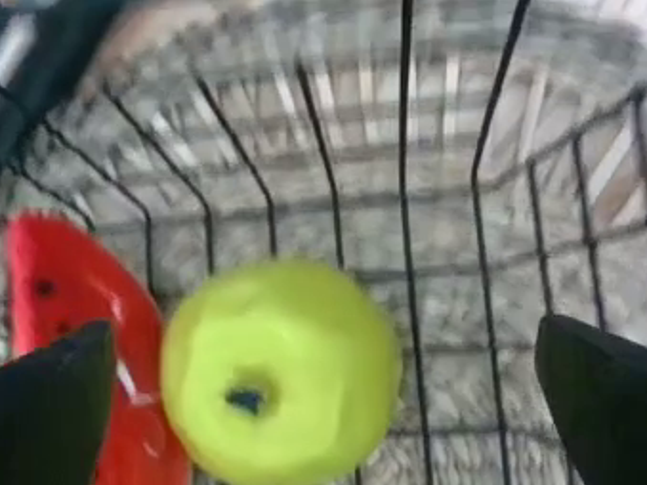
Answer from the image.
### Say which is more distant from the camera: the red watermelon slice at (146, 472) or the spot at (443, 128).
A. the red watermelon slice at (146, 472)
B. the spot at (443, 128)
B

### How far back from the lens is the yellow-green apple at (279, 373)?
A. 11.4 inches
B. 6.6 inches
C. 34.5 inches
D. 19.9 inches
B

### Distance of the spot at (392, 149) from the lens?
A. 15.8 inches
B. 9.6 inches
B

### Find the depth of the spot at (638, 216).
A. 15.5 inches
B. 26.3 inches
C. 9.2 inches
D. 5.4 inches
C

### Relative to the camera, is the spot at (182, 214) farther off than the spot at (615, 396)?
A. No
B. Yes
B

